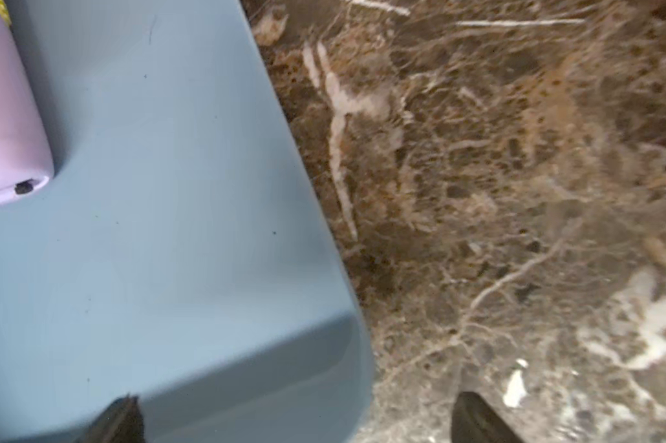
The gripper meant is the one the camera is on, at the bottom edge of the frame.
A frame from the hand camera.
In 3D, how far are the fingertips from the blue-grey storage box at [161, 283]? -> 9.4 cm away.
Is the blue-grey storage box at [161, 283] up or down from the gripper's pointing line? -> Move the gripper down.
